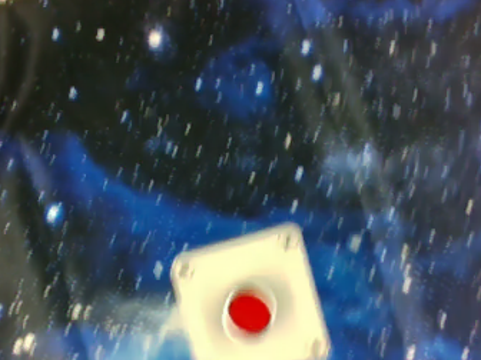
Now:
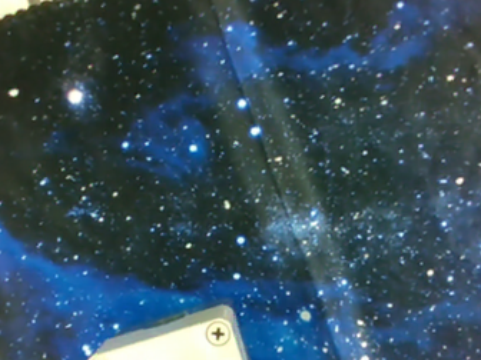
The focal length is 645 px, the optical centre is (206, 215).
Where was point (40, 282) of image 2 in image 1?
[119, 203]
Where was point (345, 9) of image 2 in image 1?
out of view
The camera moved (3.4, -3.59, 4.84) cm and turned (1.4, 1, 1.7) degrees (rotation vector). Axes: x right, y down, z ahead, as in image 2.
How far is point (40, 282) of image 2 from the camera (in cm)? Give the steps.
In image 1: (119, 203)
Lens distortion: small
Corrected for the turn = (119, 203) rotated by (-1.4, -1, -1.7) degrees = (107, 222)
Parallax in x = 107 − 40 = 67 px
Pixels from centre = 107 − 206 = -99 px
Depth = (focal length × move right − pixels from centre × move ahead) / parallax = (645 × 3.4 − (-99) × 4.84) / 67 = (2193 − (-479.16)) / 67 = 2672.16 / 67 = 39.9 cm
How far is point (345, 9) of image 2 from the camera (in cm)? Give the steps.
In image 1: out of view, so can't triangulate
Estimated depth ≈ 38.2 cm
